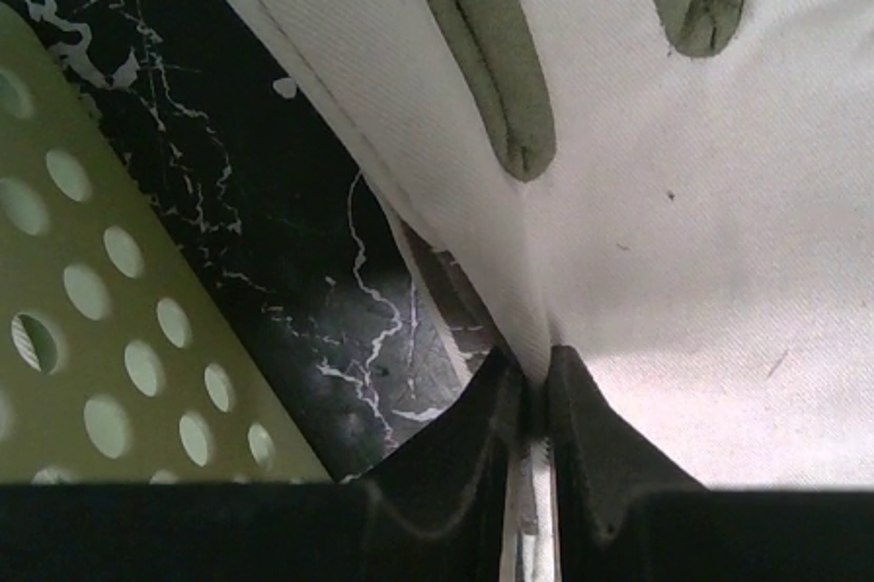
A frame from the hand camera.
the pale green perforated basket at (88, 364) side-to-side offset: Left by 65 mm.
